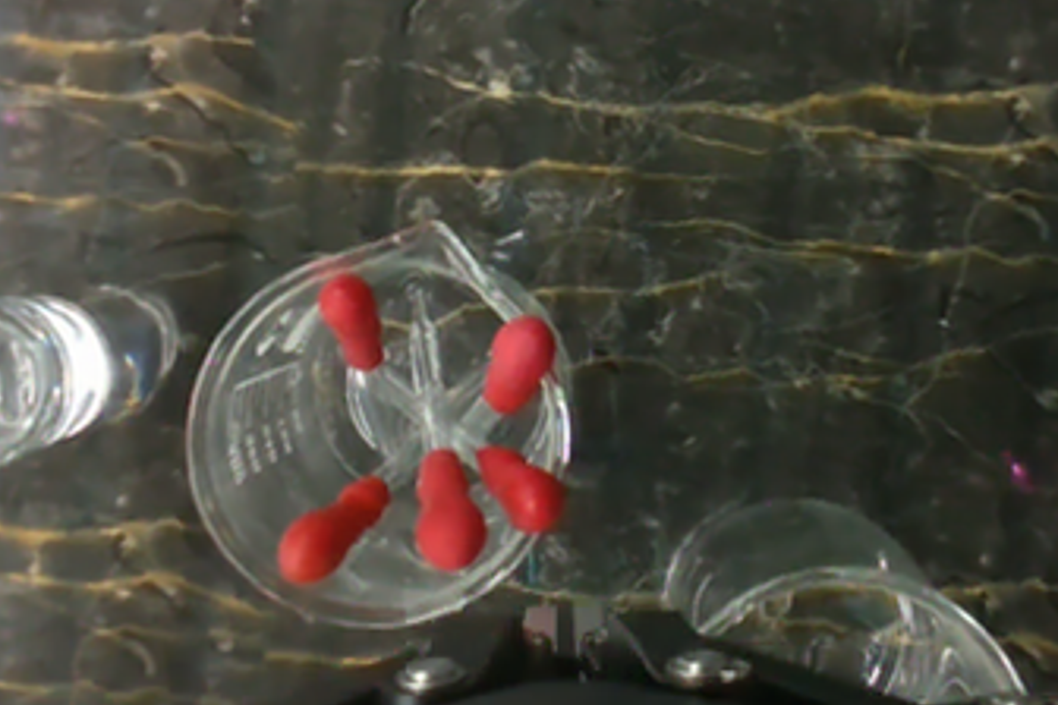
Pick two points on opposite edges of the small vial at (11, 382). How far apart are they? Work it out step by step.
Real size ≈ 4.4 cm
Edges: (7, 298), (15, 459)
Size in the image = √((15 − 7)² + (459 − 298)²) = 161 px
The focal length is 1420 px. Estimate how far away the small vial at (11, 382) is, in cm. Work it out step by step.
Distance from the camera = focal length × real size ÷ size in the image = 1420 × 4.4 ÷ 161 = 38.8 cm
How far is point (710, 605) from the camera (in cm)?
42.2
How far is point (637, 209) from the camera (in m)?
0.422
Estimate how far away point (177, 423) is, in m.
0.427
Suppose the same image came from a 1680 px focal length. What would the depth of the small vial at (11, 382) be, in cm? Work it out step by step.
Distance from the camera = focal length × real size ÷ size in the image = 1680 × 4.4 ÷ 161 = 45.9 cm
